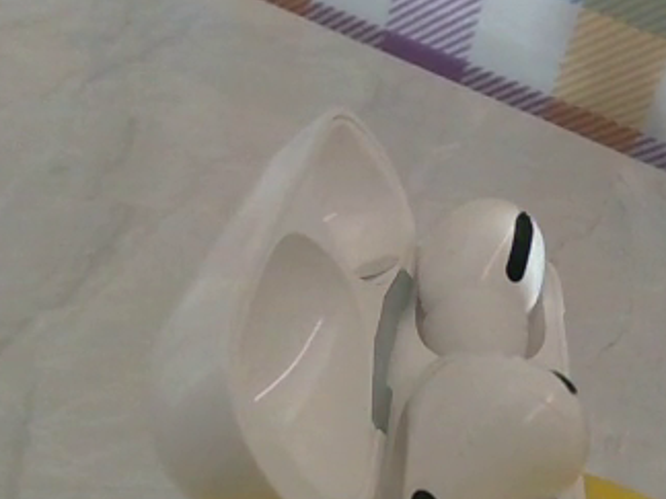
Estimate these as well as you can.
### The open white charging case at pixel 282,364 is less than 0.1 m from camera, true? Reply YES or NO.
YES.

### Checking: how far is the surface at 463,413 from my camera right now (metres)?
~0.068 m.

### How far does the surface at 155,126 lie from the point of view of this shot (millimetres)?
~558 mm.

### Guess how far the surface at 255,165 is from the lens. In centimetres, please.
~53.8 cm.

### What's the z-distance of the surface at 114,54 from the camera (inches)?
~24.7 in.

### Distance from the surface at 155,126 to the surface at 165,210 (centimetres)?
~9.4 cm.

